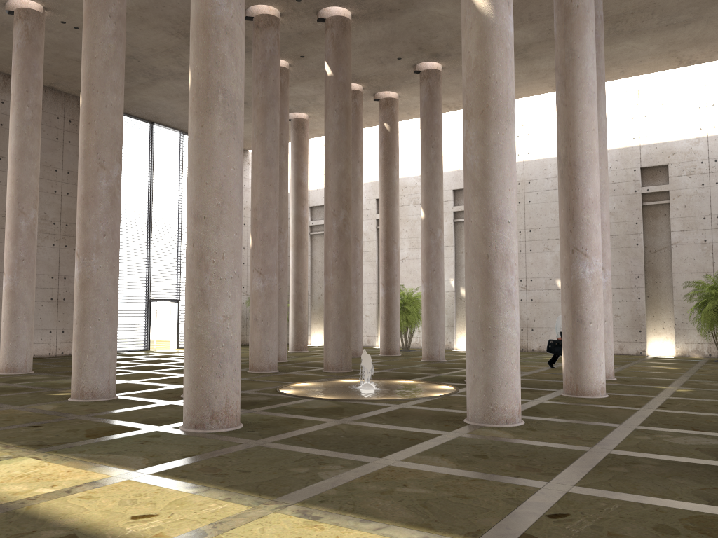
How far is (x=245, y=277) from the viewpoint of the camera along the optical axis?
109 ft

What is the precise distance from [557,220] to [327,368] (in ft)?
44.3

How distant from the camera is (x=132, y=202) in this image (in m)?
27.8

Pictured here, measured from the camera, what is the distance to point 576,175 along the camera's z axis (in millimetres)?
12334

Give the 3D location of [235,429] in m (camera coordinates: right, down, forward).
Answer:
(-1.72, 2.25, 8.72)

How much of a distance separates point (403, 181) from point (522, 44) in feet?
35.0

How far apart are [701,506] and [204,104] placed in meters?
7.62

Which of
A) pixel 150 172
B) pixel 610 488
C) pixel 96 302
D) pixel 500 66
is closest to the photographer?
pixel 610 488

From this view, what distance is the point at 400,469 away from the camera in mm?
6451

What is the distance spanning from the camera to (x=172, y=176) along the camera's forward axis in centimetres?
2939

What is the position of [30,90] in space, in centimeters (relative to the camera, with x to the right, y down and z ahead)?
(-926, -505, 1752)

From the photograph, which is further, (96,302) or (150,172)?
(150,172)

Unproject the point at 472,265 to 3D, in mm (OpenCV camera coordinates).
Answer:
(1690, -58, 9277)

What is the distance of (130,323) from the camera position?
2732cm

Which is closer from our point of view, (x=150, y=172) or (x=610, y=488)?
(x=610, y=488)

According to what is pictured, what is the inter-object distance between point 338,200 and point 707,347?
15147 millimetres

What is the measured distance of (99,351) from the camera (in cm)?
1171

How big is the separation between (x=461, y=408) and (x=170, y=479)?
5860 mm

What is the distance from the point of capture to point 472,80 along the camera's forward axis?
944cm

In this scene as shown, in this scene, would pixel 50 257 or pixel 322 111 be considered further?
pixel 322 111

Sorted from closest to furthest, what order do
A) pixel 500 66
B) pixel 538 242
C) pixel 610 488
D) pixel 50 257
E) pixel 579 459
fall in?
pixel 610 488 → pixel 579 459 → pixel 500 66 → pixel 50 257 → pixel 538 242

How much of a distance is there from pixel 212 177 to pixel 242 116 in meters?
1.10

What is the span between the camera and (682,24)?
19.1 metres
